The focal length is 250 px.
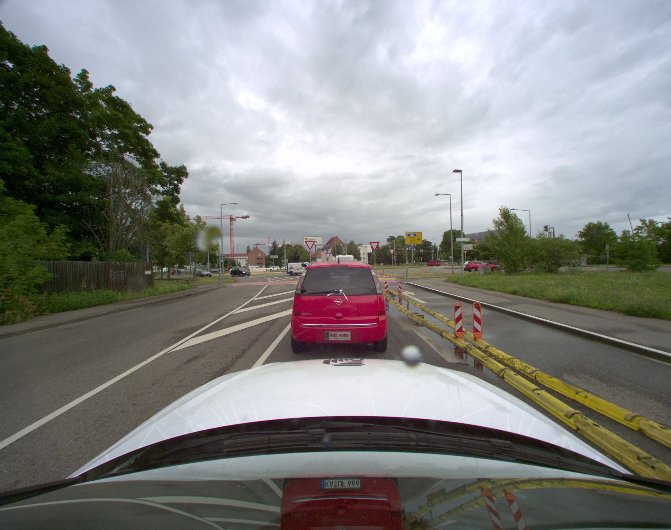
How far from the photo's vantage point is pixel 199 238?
34171 mm

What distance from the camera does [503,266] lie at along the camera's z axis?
21.4m

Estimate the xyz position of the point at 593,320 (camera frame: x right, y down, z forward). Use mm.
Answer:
(5986, 1327, 5926)

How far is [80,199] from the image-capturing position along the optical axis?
1326 centimetres

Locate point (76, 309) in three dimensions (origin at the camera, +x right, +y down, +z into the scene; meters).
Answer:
(-10.83, 1.87, 10.30)

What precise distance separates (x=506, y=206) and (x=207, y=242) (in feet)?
115

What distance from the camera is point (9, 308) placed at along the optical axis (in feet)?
25.7

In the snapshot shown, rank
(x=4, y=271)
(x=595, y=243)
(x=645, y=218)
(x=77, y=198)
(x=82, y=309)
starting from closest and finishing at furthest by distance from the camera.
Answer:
1. (x=4, y=271)
2. (x=82, y=309)
3. (x=77, y=198)
4. (x=645, y=218)
5. (x=595, y=243)

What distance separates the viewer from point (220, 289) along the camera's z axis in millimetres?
19241

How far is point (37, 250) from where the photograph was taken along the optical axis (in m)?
11.0

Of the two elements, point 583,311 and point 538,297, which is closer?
point 583,311

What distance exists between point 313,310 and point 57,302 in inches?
473

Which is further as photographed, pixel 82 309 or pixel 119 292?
pixel 119 292

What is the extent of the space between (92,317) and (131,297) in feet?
17.2

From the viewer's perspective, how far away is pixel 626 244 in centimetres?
2092

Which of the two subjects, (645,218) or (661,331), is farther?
(645,218)

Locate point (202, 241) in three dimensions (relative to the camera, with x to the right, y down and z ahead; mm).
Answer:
(-18121, -2812, 33141)

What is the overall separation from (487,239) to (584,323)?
19595mm

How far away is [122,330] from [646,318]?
1287cm

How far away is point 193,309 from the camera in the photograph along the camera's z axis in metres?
9.80

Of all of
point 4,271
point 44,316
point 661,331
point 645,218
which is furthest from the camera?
point 645,218

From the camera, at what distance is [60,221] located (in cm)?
1318

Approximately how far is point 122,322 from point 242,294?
7328mm
